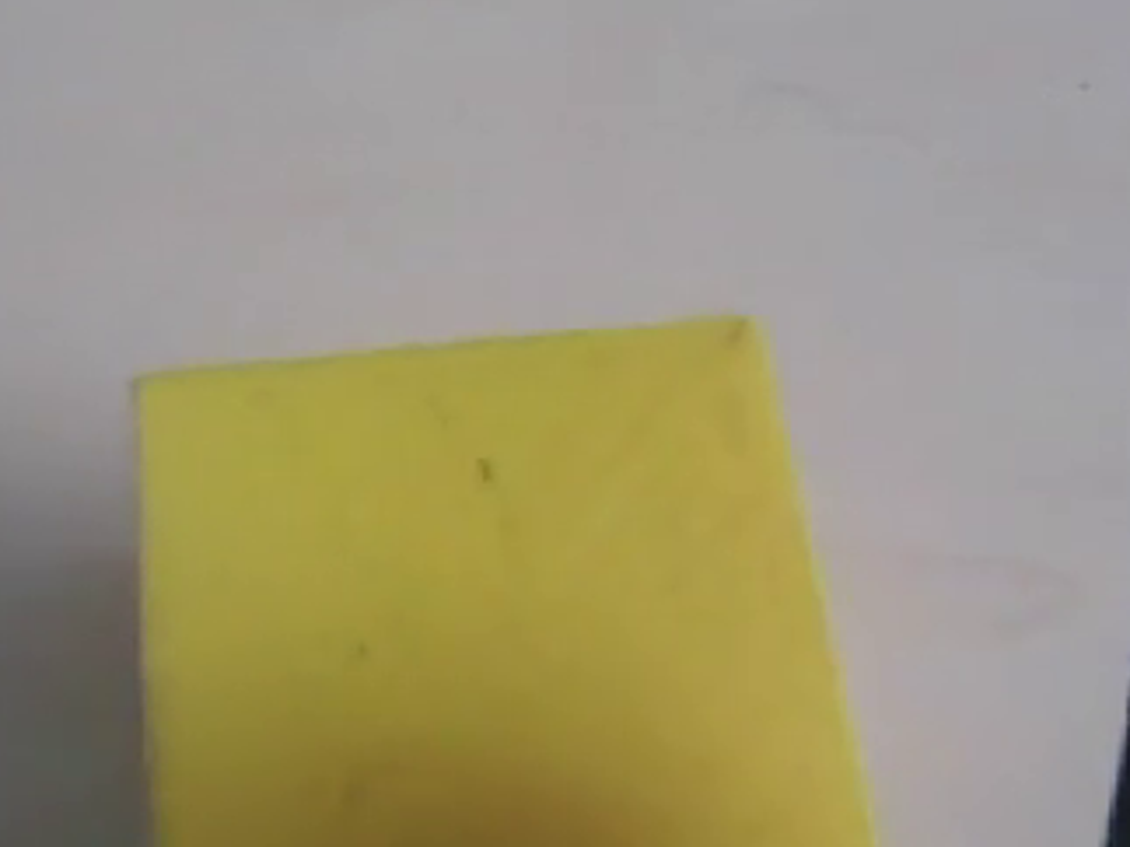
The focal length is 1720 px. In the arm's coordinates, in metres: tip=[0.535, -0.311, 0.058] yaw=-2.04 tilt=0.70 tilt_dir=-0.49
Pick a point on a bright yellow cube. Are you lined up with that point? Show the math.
Bright yellow cube: at (505, 754)
Where the gripper would land if lowered straight down: (461, 793)
Gap right in the picture ≈ 0.003 m
Gap up in the picture ≈ 0.003 m
Picture right, in the arm's axes = (cos(yaw), sin(yaw)) = (cos(-2.04), sin(-2.04)) = (-0.452, -0.892)
Picture up, in the arm's axes = (-sin(yaw), cos(yaw)) = (0.892, -0.452)
Move = gap right · picture right + gap up · picture up = 0.003 · (-0.452, -0.892) + 0.003 · (0.892, -0.452) = (0.001, -0.004) m
New position = tip + move = (0.535, -0.311) + (0.001, -0.004) = (0.536, -0.315) m
Distance to move = √(0.001² + (-0.004)²) = 0.004 m
Lined up (within 0.02 m)? 0.004 < 0.02, so yes
